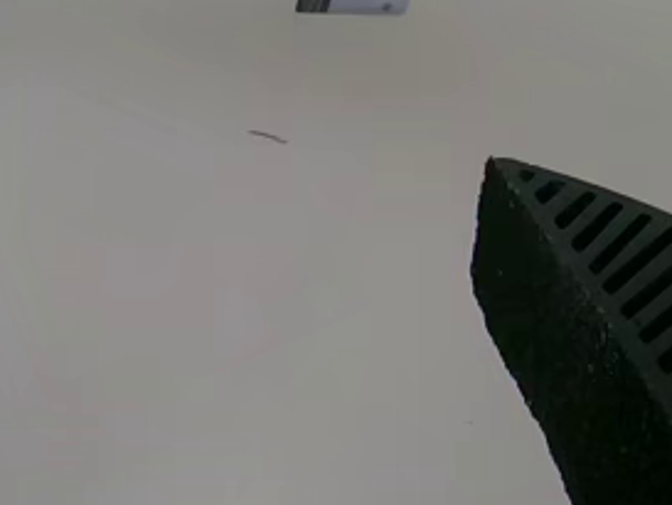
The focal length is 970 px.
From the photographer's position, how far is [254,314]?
1.478 ft

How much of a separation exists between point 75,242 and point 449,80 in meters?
0.212

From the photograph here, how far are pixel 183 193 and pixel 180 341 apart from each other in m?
0.078

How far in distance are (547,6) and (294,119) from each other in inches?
5.06

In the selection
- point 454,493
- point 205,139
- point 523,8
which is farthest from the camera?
point 205,139

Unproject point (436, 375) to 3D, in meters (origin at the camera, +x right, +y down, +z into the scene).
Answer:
(0.040, 0.050, 0.409)

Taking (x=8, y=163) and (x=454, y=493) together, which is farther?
(x=8, y=163)

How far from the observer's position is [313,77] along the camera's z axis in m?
0.480

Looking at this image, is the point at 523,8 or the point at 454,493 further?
the point at 523,8

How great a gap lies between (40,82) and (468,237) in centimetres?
28.3

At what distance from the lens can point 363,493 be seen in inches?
15.95

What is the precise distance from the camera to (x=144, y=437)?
0.453 meters

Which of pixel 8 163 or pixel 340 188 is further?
pixel 8 163

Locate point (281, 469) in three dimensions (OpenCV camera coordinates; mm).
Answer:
(-24, 93, 422)

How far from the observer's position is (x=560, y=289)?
0.333 feet

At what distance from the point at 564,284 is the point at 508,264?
0.016m

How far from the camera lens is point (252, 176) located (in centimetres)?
47.6

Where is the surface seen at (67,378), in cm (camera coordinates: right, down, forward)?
(-13.6, 6.3, 48.0)

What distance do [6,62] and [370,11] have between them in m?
0.239

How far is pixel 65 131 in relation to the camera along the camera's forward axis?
1.759 feet

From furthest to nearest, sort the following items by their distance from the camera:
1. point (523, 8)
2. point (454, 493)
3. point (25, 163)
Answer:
point (25, 163) > point (523, 8) > point (454, 493)

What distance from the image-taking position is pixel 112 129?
52.2 cm

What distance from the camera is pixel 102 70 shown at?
0.540 meters
